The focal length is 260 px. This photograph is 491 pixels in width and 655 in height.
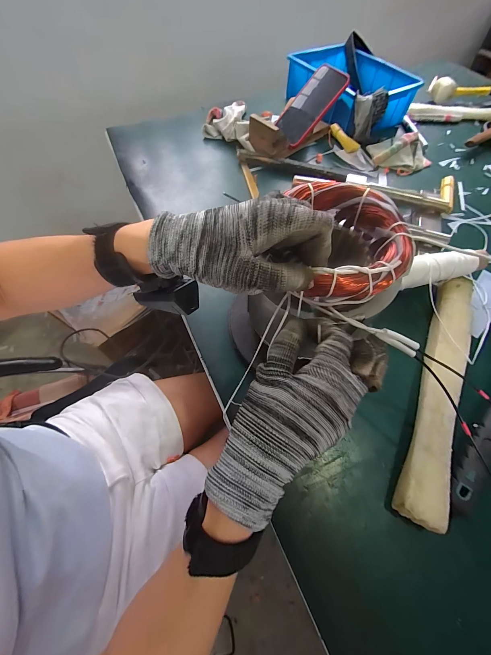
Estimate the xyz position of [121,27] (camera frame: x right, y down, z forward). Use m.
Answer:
(-0.456, -1.102, 0.948)

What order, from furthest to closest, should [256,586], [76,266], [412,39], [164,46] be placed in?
[412,39] > [164,46] > [256,586] > [76,266]

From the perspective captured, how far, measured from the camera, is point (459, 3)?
1.183 meters

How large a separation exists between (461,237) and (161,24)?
1.269m

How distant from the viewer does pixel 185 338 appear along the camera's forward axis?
114.3cm

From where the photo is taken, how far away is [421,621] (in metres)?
0.271

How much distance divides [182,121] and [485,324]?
745mm

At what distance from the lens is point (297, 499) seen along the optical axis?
27.7cm

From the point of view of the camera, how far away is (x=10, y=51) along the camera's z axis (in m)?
1.075

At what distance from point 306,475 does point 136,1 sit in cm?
143.5

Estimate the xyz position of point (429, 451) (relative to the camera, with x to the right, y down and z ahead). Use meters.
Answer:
(0.193, 0.130, 0.270)

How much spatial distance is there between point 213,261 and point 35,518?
316 millimetres

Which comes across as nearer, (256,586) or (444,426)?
(444,426)

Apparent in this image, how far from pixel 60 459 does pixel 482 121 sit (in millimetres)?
1152

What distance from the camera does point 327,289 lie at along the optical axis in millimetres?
204

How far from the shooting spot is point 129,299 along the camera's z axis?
905mm

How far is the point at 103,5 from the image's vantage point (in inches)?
35.05

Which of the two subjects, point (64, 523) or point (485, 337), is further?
point (485, 337)

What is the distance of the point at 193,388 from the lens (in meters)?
0.551

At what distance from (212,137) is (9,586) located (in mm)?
769

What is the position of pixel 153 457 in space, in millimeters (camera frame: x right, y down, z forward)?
(-159, 225, 444)

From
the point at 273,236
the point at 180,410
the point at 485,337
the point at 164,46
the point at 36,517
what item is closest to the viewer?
the point at 273,236

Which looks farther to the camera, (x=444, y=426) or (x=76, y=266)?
(x=444, y=426)
